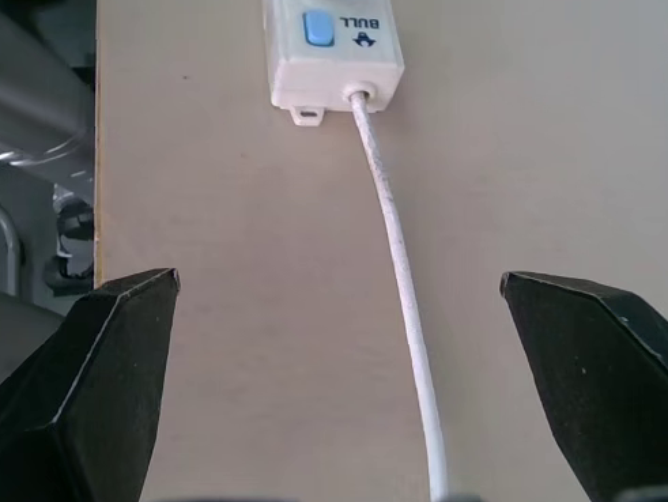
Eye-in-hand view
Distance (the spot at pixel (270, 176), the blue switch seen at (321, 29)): 7 cm
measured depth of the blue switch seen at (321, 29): 22 cm
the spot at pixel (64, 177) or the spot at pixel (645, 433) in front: the spot at pixel (645, 433)
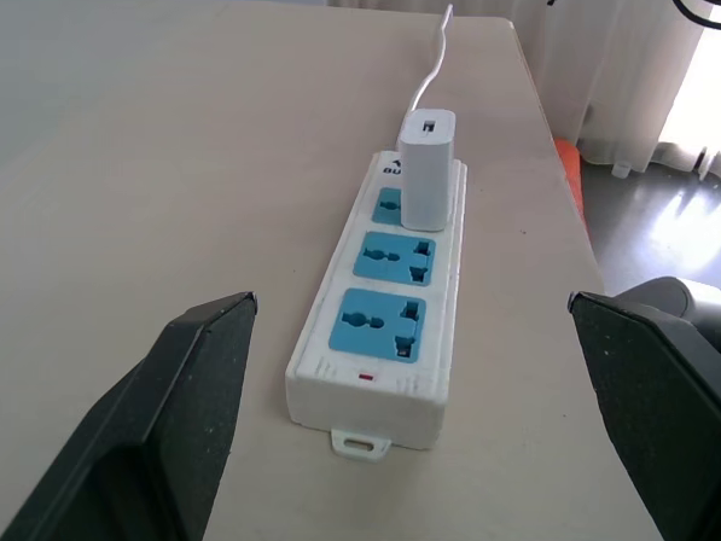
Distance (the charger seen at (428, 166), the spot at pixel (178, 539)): 17 cm
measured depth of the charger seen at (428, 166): 21 cm
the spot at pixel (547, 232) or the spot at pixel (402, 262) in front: the spot at pixel (402, 262)
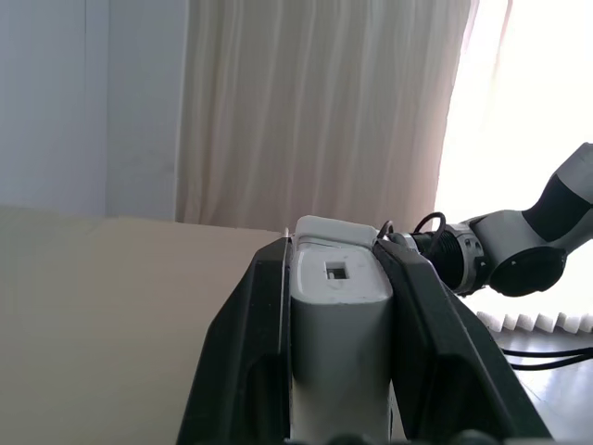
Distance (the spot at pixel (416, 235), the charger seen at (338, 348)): 30 cm
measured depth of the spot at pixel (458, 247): 33 cm
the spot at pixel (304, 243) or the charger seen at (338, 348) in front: the charger seen at (338, 348)
